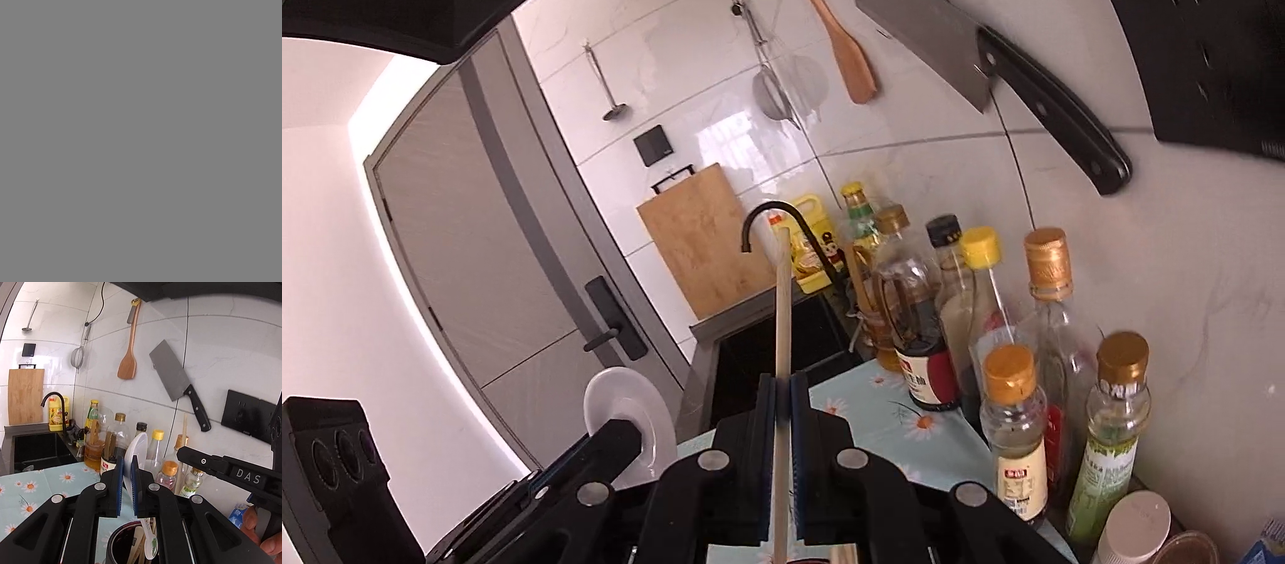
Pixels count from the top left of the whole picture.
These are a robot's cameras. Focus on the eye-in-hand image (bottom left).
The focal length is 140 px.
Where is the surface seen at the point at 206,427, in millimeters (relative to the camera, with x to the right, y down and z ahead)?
(166, 10, 323)

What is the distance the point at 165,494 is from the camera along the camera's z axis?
74 millimetres

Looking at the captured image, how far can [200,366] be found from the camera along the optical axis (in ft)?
1.078

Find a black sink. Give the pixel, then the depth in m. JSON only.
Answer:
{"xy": [39, 450], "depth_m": 0.744}

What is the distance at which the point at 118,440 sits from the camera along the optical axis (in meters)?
0.460

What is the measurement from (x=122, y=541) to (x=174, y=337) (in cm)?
52.3

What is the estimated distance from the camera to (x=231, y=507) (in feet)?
0.899

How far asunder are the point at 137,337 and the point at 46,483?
0.647m

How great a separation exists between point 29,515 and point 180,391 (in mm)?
561

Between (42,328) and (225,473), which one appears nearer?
(225,473)

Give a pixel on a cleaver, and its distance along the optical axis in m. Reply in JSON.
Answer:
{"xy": [174, 380], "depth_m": 0.375}

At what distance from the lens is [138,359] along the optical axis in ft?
1.556

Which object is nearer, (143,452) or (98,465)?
(143,452)

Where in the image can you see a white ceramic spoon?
(136, 450)

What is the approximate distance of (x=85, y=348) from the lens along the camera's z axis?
772 mm

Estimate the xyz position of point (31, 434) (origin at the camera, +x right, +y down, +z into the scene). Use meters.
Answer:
(-0.699, 0.069, 0.688)

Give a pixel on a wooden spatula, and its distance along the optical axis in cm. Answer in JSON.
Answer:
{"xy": [127, 365], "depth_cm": 50.2}

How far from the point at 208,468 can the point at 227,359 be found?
29.9cm

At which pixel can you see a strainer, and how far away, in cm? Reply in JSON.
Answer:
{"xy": [77, 357], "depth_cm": 74.5}

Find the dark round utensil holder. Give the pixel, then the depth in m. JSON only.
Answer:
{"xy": [125, 545], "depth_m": 0.171}

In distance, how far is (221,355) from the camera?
282 mm

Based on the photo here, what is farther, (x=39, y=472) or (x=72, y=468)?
(x=72, y=468)

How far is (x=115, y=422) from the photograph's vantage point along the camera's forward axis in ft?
1.516
